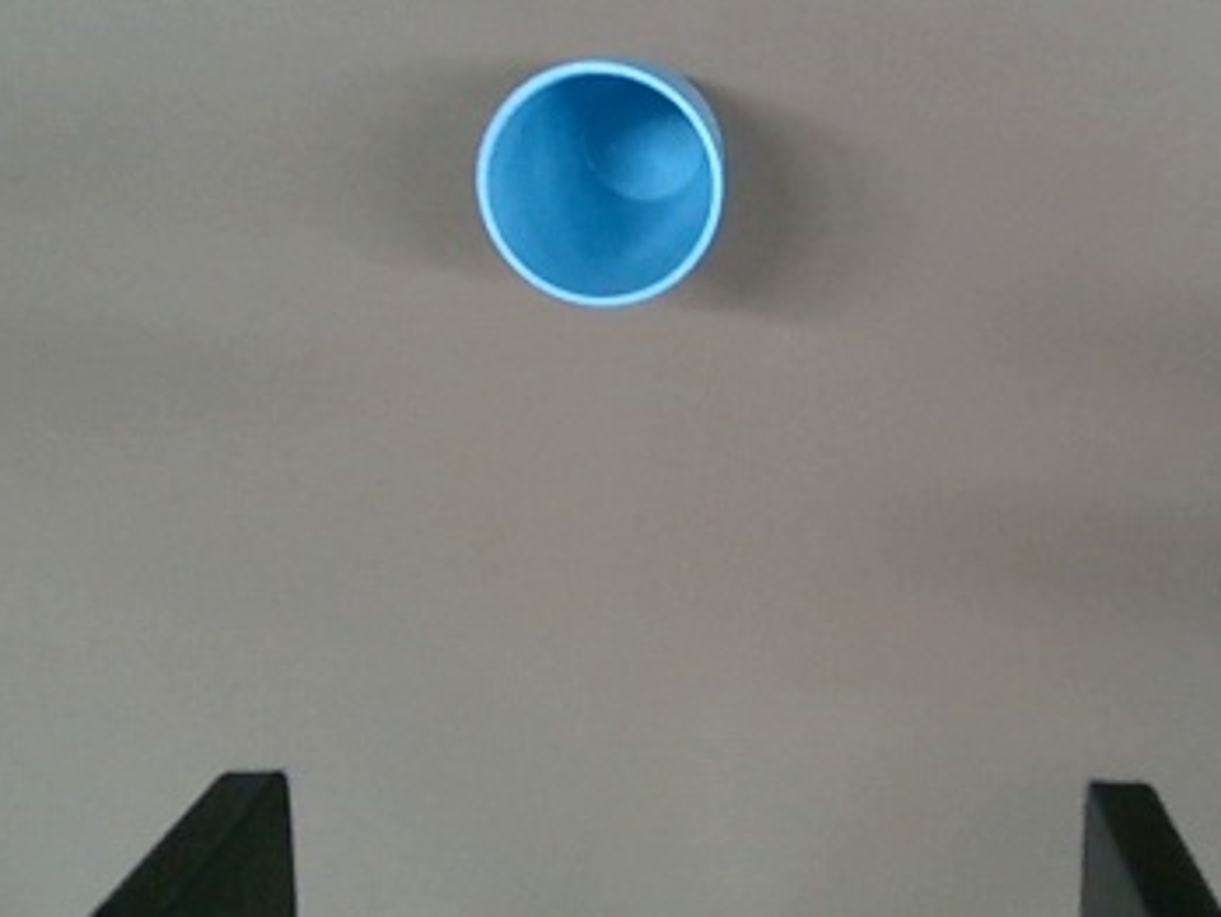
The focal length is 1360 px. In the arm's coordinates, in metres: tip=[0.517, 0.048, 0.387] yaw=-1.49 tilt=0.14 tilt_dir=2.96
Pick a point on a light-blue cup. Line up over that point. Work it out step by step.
Light-blue cup: at (607, 155)
Spot straight below the gripper: (787, 220)
Error right in the picture: about -0.070 m
Error up in the picture: about 0.028 m
Picture right, in the arm's axes = (cos(yaw), sin(yaw)) = (cos(-1.49), sin(-1.49)) = (0.081, -0.997)
Picture up, in the arm's axes = (-sin(yaw), cos(yaw)) = (0.997, 0.081)
Move = error right * picture right + error up * picture up = -0.070 * (0.081, -0.997) + 0.028 * (0.997, 0.081) = (0.022, 0.072) m
New position = tip + move = (0.517, 0.048) + (0.022, 0.072) = (0.539, 0.120) m
Length of the move = sqrt(0.022^2 + 0.072^2) = 0.075 m
Lined up before moving (within 0.02 m)? 0.075 >= 0.02, so no
